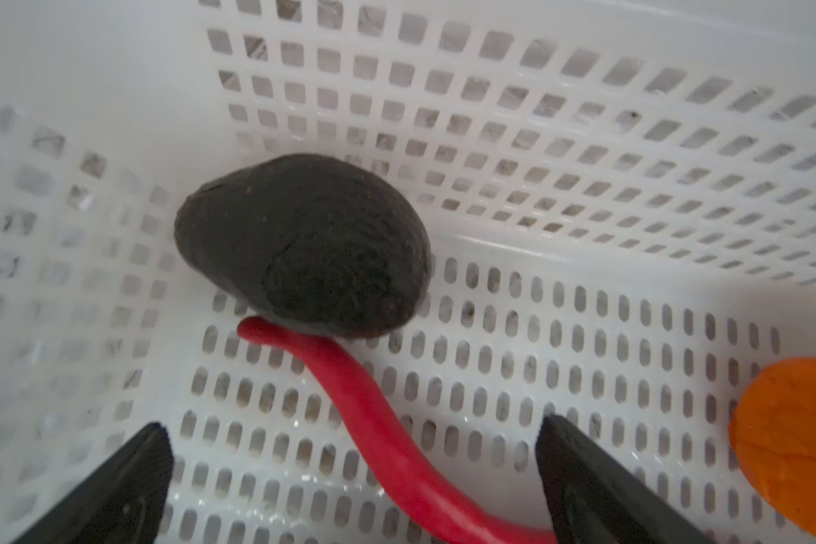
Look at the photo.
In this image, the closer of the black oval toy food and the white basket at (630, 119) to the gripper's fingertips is the black oval toy food.
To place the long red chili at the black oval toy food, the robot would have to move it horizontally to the left in the image.
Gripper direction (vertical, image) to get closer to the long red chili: down.
